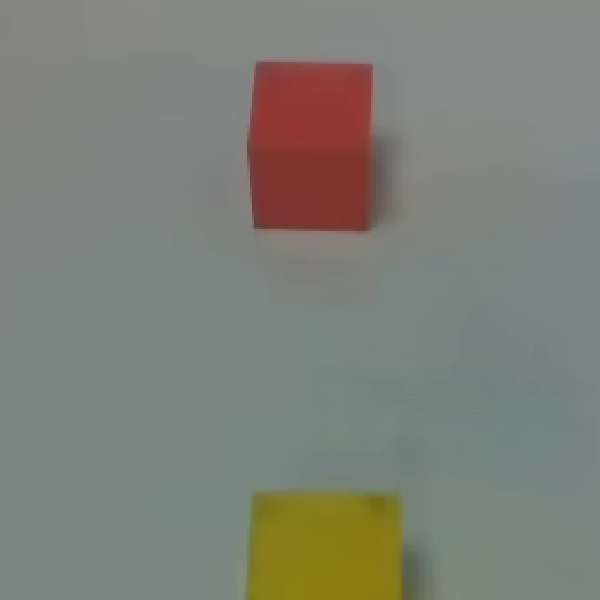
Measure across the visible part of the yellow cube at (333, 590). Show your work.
Real size ≈ 3.9 cm
Opposite edges: (248, 590), (401, 590)
Apparent size = 401 − 248 = 153 px
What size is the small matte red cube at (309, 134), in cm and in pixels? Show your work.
Real size ≈ 5.4 cm
Opposite edges: (308, 227), (311, 62)
Apparent size = √((311 − 308)² + (227 − 62)²) = 165 px
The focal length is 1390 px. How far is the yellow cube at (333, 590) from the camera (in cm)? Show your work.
Distance from the camera = focal length × real size / apparent size = 1390 × 3.9 / 153 = 35.4 cm
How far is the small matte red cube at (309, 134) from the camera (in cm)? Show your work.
Distance from the camera = focal length × real size / apparent size = 1390 × 5.4 / 165 = 45.5 cm
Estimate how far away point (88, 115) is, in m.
0.518
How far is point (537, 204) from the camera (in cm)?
48.9
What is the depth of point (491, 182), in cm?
49.5
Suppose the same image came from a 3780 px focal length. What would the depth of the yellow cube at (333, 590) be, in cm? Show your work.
Distance from the camera = focal length × real size / apparent size = 3780 × 3.9 / 153 = 96.4 cm
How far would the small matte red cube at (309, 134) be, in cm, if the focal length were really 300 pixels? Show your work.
Distance from the camera = focal length × real size / apparent size = 300 × 5.4 / 165 = 9.8 cm
